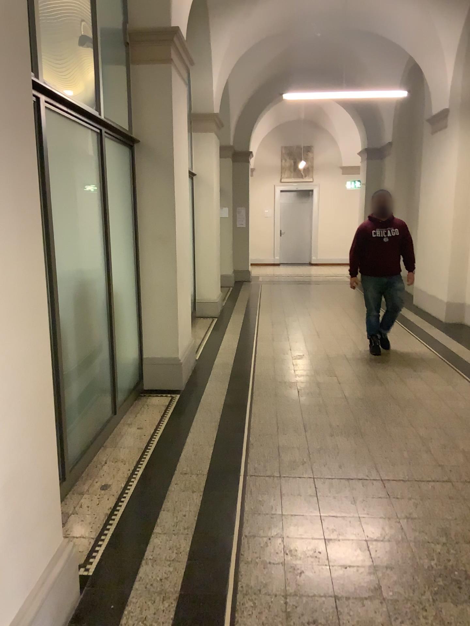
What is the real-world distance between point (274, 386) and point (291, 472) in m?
1.59

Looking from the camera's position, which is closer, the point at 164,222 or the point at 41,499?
the point at 41,499

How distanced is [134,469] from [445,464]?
194 cm

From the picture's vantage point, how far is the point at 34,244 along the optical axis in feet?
5.64

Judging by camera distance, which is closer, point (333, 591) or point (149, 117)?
point (333, 591)

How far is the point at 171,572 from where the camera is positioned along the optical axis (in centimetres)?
230

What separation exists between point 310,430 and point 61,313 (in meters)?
1.97

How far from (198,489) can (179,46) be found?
3465mm

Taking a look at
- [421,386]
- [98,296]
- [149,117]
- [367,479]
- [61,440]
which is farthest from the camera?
[421,386]

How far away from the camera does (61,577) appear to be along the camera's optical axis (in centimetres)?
202

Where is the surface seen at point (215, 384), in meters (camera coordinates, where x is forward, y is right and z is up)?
(4.84, -0.17, -0.72)

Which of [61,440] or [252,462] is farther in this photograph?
[252,462]

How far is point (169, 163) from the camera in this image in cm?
443

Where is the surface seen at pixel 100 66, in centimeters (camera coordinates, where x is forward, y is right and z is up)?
(416, -107, 192)

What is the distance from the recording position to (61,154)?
113 inches

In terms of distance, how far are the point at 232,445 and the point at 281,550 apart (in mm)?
1165

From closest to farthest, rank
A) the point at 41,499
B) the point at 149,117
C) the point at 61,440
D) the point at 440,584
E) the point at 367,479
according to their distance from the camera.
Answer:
the point at 41,499 < the point at 61,440 < the point at 440,584 < the point at 367,479 < the point at 149,117

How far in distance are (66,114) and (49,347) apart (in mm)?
1646

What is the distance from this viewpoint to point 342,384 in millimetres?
4816

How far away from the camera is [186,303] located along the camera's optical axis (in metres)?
4.75

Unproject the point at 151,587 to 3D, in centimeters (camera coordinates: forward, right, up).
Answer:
(220, -35, -119)

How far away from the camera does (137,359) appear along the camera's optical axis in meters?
4.75

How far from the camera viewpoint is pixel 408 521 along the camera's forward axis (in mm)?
2670
